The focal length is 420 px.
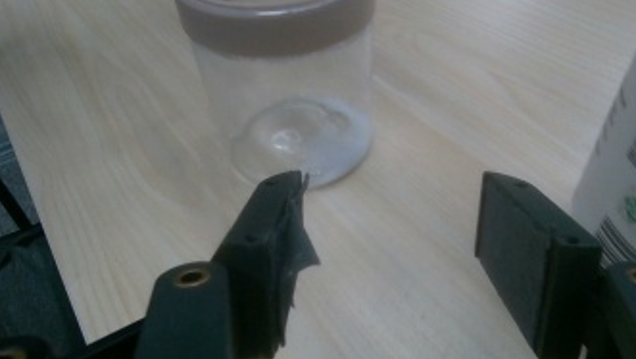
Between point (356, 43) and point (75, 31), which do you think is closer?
point (356, 43)

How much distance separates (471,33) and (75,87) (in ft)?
0.91

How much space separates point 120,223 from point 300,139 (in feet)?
0.32

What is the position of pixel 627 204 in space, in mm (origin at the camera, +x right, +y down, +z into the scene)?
(94, 8, 119)

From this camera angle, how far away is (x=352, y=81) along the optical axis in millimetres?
175

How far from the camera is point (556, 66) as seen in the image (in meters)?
0.27

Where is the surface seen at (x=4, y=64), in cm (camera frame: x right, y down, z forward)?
(-22.2, -8.2, 31.3)

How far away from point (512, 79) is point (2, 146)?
4.425 feet

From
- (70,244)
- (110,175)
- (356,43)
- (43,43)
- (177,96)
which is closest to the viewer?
(356,43)

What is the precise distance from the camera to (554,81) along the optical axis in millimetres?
255

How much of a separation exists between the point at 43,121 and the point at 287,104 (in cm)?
17.9

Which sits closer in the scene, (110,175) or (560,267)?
(560,267)

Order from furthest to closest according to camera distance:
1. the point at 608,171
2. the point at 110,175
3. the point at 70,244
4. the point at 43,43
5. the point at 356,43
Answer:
the point at 43,43 > the point at 110,175 > the point at 70,244 > the point at 356,43 > the point at 608,171

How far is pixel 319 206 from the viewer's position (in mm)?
202

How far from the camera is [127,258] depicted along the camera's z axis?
0.627 feet

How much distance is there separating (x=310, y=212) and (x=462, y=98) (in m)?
0.12

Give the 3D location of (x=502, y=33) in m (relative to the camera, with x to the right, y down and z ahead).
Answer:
(0.137, -0.109, 0.298)

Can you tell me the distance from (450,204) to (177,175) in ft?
0.46

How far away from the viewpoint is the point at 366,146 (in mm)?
213

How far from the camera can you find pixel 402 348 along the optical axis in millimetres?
153

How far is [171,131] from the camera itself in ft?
0.81

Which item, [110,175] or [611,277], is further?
[110,175]

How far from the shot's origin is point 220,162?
228 millimetres
